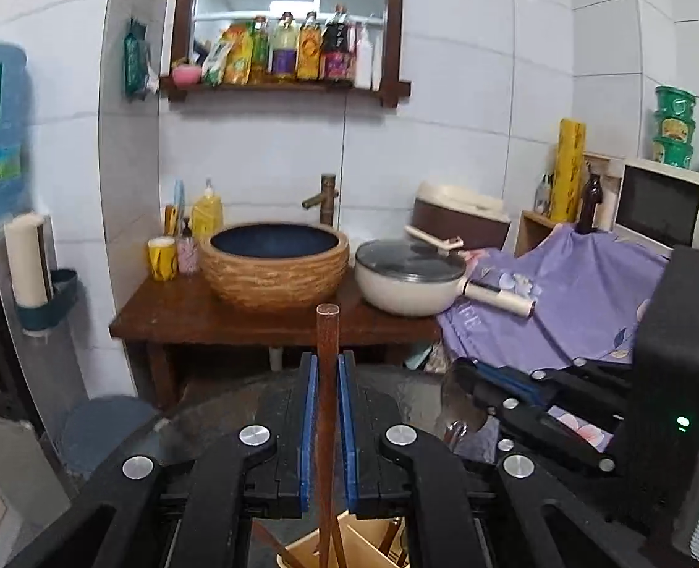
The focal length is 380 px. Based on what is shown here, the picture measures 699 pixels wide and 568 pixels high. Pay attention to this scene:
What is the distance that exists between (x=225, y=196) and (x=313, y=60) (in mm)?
504

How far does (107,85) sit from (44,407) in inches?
30.39

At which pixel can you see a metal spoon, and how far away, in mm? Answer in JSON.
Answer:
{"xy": [457, 408], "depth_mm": 218}

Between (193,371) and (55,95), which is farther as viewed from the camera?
(193,371)

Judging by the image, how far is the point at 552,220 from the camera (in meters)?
1.175

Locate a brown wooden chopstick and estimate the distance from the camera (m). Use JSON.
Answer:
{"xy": [327, 343], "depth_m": 0.129}

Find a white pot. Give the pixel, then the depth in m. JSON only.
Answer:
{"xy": [408, 279], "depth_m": 0.839}

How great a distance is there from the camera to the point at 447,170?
121.5cm

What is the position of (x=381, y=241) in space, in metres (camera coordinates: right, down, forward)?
(0.087, -0.117, 1.041)

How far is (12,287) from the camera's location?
534 millimetres

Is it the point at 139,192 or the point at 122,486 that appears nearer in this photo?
the point at 122,486

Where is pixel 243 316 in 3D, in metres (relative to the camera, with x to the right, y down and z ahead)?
(-0.250, 0.077, 0.871)

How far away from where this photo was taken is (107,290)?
789 millimetres

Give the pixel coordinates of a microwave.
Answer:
(670, 207)

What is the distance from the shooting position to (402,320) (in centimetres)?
90.8

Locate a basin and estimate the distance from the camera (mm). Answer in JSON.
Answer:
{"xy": [275, 263], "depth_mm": 799}

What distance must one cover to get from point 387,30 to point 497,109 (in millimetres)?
470

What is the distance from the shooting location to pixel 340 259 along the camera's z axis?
904 millimetres

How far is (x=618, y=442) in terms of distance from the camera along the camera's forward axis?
4.61 inches

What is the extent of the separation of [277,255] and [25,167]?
29.22 inches

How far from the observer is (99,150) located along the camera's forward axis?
66.2 centimetres

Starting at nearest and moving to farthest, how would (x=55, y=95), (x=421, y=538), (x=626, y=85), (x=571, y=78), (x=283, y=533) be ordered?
(x=421, y=538) < (x=283, y=533) < (x=55, y=95) < (x=626, y=85) < (x=571, y=78)
